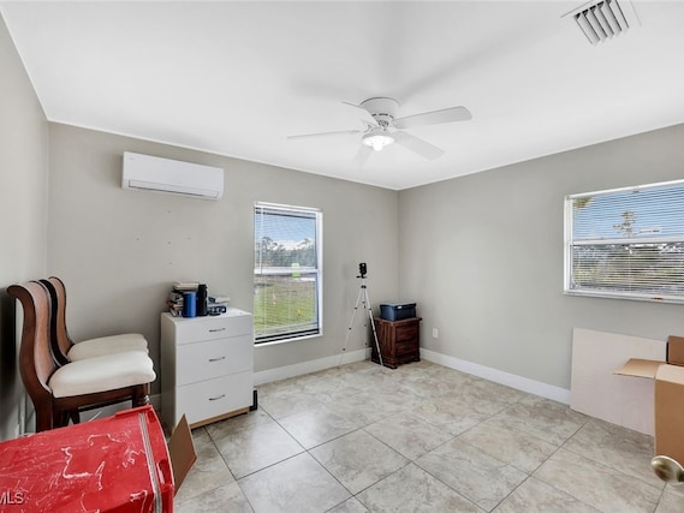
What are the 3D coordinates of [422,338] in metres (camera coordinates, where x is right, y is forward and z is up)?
(1.07, 4.45, -1.10)

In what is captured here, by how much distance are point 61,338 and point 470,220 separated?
397 centimetres

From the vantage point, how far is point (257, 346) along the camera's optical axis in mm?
3435

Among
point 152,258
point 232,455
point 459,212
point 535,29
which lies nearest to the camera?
point 535,29

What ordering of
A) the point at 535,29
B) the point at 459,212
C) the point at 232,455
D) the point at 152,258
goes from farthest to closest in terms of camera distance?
the point at 459,212 > the point at 152,258 > the point at 232,455 > the point at 535,29

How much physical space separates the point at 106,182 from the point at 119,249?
57 centimetres

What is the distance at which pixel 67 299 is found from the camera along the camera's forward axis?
2.45 m

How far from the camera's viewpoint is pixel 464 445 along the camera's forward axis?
241cm

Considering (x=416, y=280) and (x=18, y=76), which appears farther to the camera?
(x=416, y=280)

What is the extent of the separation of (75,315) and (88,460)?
2.20 meters

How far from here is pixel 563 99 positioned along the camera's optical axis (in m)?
2.20

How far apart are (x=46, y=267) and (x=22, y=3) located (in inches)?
70.8

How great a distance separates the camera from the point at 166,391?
2626 mm

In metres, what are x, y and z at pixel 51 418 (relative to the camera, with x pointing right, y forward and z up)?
(-1.46, 1.55, -0.81)

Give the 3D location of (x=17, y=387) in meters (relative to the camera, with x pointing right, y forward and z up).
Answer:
(-1.76, 1.67, -0.71)

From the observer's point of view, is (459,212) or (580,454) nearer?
(580,454)

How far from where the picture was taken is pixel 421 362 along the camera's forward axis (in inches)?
169

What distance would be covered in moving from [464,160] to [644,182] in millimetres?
1434

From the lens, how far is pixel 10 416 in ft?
5.02

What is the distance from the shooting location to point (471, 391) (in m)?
3.41

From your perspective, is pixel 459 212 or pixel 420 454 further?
pixel 459 212

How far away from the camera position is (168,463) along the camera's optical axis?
32.1 inches

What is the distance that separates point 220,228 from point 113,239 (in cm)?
91
